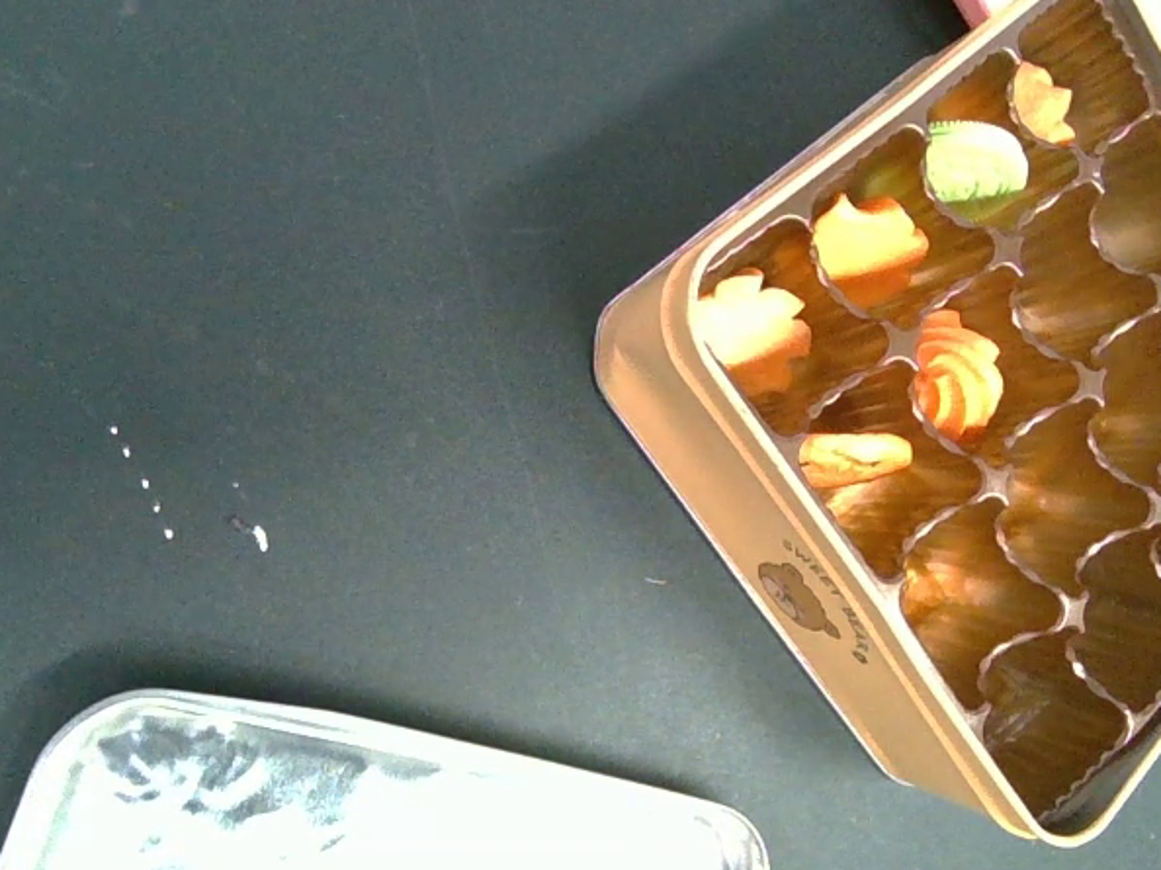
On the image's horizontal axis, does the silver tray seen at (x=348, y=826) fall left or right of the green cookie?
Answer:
Left.
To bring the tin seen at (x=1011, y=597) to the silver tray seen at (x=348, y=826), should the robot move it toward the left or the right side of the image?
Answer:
Left.
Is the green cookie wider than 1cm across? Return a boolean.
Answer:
True
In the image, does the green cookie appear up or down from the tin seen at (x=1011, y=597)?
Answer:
Up.
